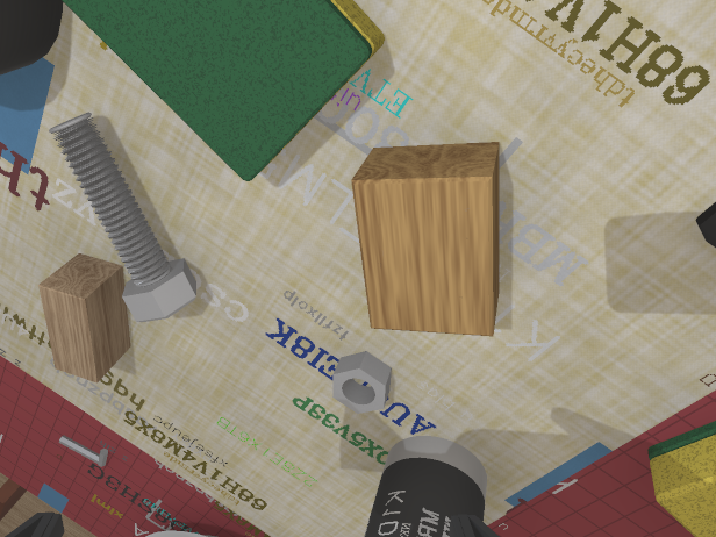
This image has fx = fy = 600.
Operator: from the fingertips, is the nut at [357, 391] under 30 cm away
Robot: Yes
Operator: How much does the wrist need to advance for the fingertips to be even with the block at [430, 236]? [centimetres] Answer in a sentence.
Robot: Along where the gripper points, the separation between its tips and the block at [430, 236] is 10.1 cm.
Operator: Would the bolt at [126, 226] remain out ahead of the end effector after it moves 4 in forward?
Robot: Yes
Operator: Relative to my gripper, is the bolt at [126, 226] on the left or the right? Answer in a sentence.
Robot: To line up with the bolt at [126, 226], the gripper must shift left.
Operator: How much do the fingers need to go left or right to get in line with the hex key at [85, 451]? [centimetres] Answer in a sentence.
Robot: The horizontal offset in the image from the tool tip to the hex key at [85, 451] is 14.3 cm to the left.
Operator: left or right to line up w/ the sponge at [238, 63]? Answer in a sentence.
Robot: In the photo, the sponge at [238, 63] is found to the left of the gripper.
